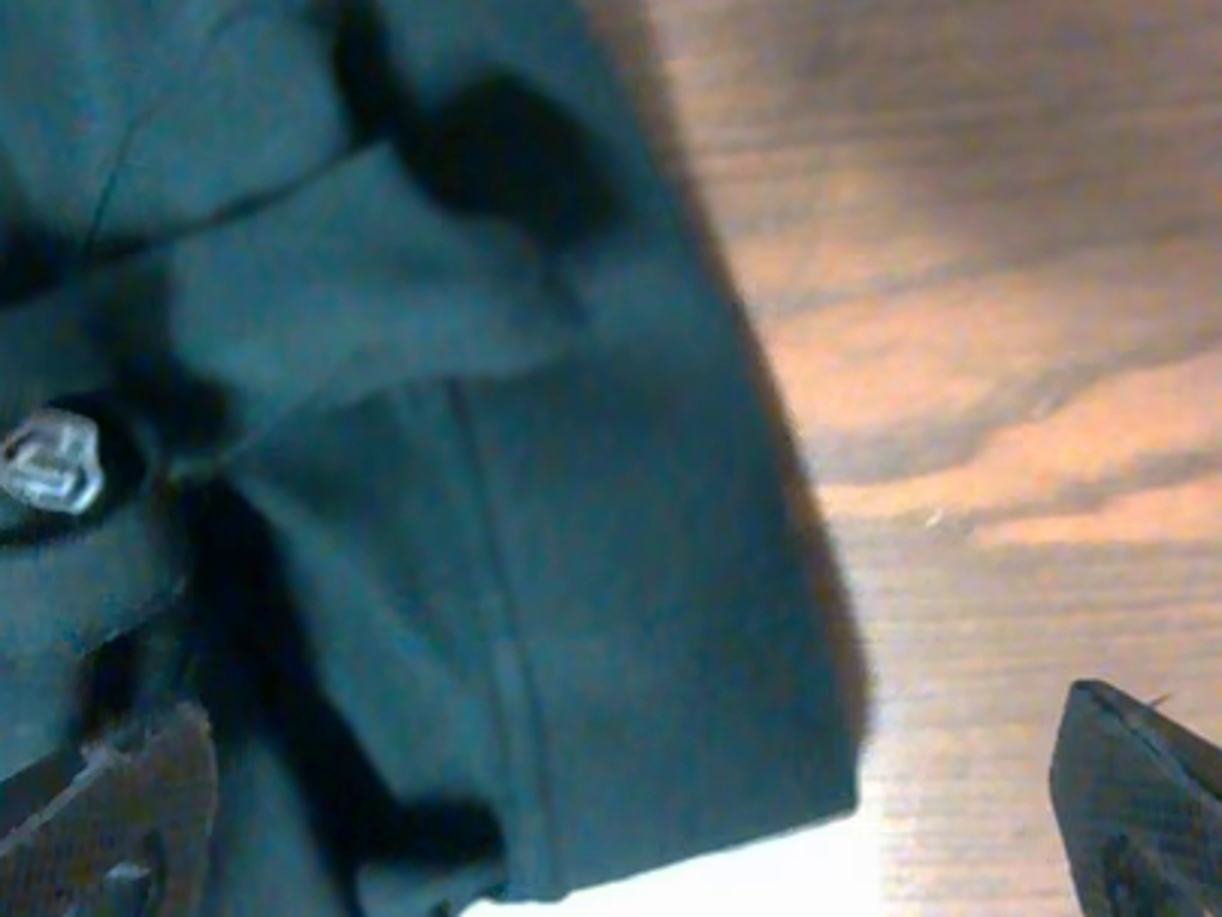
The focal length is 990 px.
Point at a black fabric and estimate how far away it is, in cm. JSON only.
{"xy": [282, 213], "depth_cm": 17.1}
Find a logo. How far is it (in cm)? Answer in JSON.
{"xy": [46, 470], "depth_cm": 16.3}
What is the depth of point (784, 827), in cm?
20.7
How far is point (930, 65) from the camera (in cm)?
19.7
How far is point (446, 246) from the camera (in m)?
0.16
